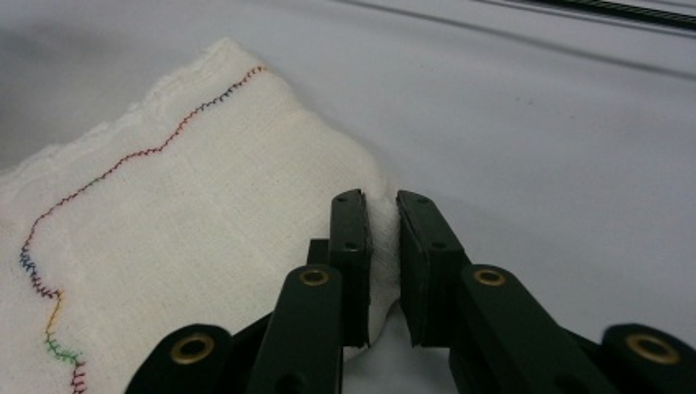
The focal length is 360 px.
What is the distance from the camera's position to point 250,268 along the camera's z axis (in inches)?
3.63

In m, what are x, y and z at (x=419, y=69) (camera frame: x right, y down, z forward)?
(0.031, -0.054, 0.153)

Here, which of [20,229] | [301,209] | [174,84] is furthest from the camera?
[174,84]

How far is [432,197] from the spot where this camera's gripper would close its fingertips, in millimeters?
24

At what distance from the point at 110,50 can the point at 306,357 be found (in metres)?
0.224

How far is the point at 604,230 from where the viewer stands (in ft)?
0.352

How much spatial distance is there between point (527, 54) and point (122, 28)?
220 mm

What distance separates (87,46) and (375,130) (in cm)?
18.5

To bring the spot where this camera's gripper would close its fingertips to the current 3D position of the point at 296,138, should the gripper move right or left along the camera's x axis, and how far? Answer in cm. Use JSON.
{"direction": "left", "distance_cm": 2.5}

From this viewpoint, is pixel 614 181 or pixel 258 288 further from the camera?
pixel 614 181

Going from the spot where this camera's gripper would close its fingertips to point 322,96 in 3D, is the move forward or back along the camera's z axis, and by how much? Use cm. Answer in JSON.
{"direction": "forward", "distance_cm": 4.2}

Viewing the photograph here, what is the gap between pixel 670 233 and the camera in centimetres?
10.4

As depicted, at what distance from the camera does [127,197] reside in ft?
0.380

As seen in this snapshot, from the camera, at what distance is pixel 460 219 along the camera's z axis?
11.7 cm

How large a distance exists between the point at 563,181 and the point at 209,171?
11.6 cm

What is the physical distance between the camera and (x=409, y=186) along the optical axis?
0.126 m

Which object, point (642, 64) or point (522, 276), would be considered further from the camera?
point (642, 64)

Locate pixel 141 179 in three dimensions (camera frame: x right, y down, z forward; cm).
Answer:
(-7.0, -0.6, 12.0)

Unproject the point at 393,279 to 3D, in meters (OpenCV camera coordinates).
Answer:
(0.011, 0.020, 0.088)

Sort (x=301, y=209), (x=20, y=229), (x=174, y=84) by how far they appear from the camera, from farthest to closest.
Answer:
1. (x=174, y=84)
2. (x=20, y=229)
3. (x=301, y=209)

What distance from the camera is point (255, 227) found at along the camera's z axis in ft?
0.321

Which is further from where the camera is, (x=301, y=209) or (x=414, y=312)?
(x=301, y=209)

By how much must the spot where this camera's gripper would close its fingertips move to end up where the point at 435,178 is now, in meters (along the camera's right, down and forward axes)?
(0.022, -0.013, 0.013)

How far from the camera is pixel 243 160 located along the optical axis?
11.3 cm

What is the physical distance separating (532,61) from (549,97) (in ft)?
0.066

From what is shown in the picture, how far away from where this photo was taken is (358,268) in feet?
0.227

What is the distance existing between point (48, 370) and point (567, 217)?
14.9cm
